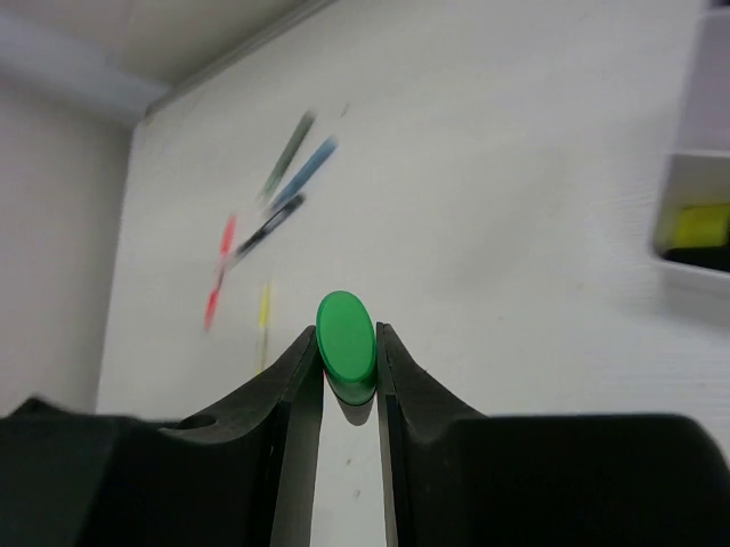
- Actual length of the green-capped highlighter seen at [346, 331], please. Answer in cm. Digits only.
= 3.4
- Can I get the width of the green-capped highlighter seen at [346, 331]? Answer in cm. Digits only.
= 1.5
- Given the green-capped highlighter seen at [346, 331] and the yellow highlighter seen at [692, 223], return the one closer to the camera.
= green-capped highlighter
